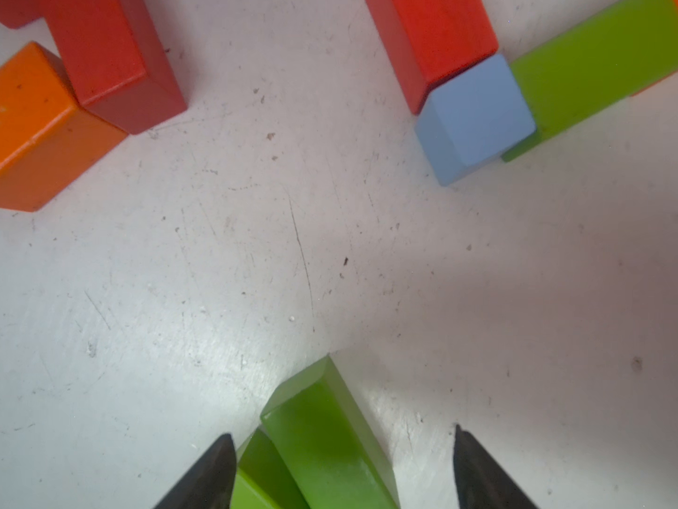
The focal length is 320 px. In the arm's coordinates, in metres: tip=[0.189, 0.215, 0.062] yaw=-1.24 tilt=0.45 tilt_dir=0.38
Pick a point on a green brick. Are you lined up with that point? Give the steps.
Green brick: pixel (331, 457)
Spot straight below the gripper: (353, 395)
Error right in the image: about -0.008 m
Error up in the image: about -0.018 m
Image right, in the arm's axes = (cos(yaw), sin(yaw)) = (cos(-1.24), sin(-1.24)) = (0.325, -0.946)
Image up, in the arm's axes = (-sin(yaw), cos(yaw)) = (0.946, 0.325)
Move = error right * image right + error up * image up = -0.008 * (0.325, -0.946) + (-0.018) * (0.946, 0.325) = (-0.020, 0.002) m
Goal = tip + move = (0.189, 0.215) + (-0.020, 0.002) = (0.169, 0.217) m
Length of the move = sqrt((-0.020)^2 + 0.002^2) = 0.02010 m
Lined up (within 0.02 m)? 0.02010 >= 0.02, so no
